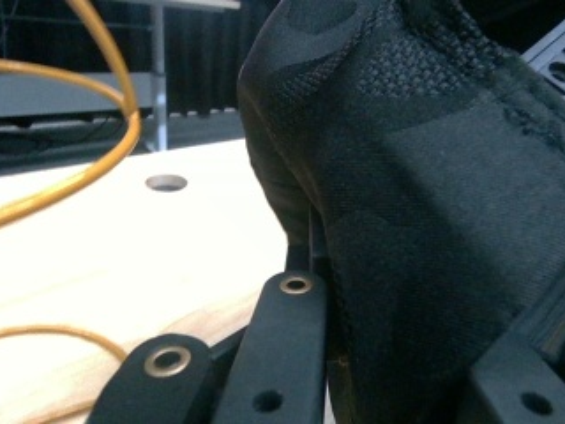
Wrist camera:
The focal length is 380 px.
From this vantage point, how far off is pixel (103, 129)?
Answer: 206.9 cm
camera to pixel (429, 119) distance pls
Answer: 6.4 cm
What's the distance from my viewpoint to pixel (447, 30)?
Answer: 6.7 cm
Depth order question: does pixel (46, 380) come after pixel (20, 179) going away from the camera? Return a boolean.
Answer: false
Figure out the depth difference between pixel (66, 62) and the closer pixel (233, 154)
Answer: 122.9 cm
